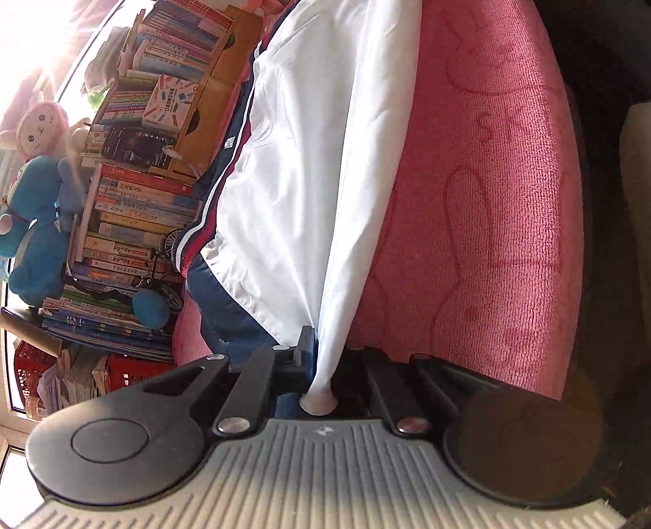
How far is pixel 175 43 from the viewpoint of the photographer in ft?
1.641

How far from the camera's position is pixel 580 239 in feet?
0.259

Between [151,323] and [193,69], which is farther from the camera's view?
[193,69]

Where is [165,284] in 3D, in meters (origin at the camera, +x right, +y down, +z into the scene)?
(-0.303, 0.040, 0.523)

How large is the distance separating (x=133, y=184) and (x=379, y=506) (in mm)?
636

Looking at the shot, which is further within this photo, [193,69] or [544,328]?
[193,69]

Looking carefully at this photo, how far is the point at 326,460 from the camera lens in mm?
50

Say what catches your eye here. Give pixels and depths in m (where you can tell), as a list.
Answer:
- white jacket (309, 171)
- pink towel (488, 195): 0.101 m

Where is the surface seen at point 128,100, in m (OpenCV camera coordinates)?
(-0.438, -0.364, 0.502)

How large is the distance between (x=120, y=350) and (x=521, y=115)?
62.2 centimetres

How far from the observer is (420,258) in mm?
122

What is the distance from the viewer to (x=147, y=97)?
524 mm

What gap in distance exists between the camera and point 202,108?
538mm

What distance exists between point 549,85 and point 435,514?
0.479ft

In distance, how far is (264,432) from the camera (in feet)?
0.190

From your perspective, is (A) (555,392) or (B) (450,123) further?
(B) (450,123)

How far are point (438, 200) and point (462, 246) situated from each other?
2.4cm

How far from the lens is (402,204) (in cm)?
13.3
